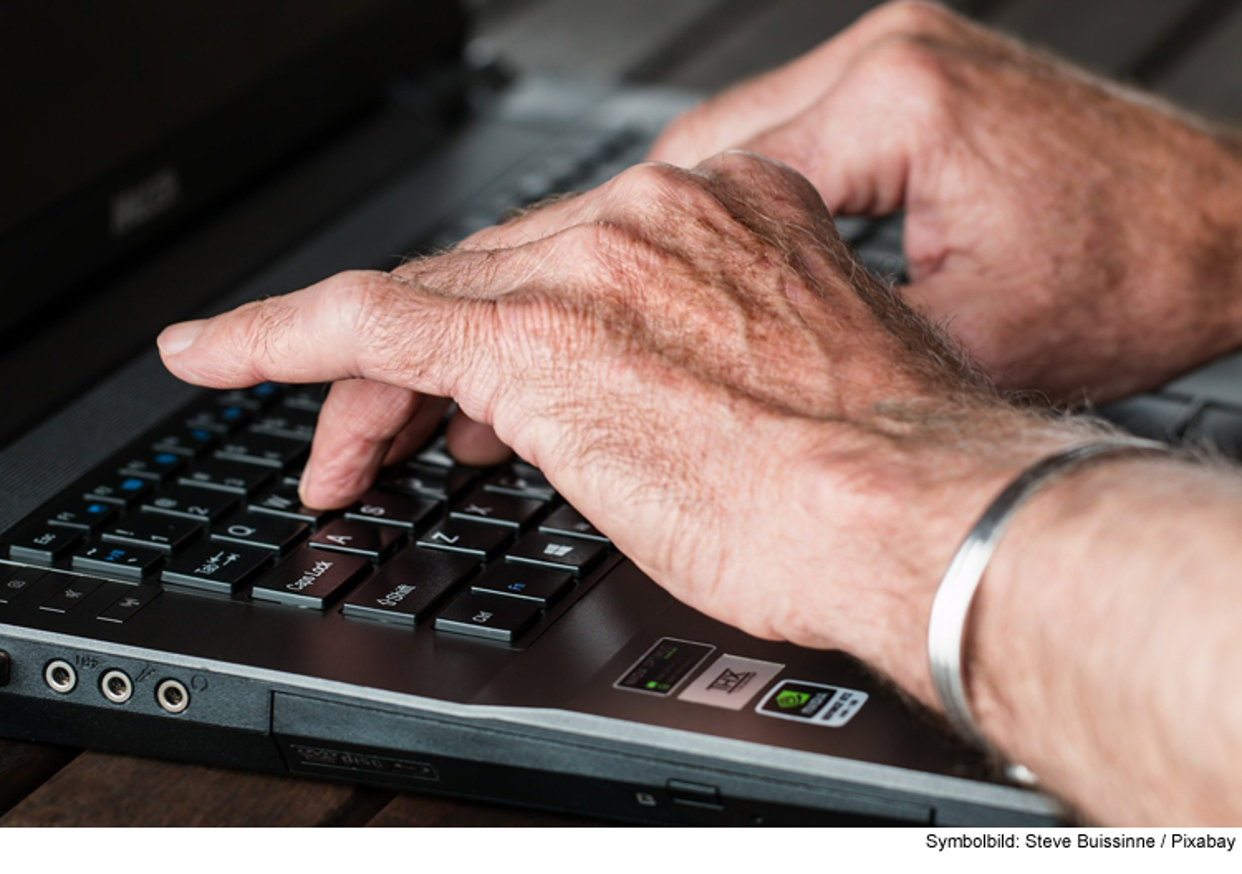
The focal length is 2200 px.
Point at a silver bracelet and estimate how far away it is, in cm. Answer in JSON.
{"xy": [977, 563], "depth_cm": 46.7}
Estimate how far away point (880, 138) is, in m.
0.663
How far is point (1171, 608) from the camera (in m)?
0.433
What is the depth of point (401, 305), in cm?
54.9
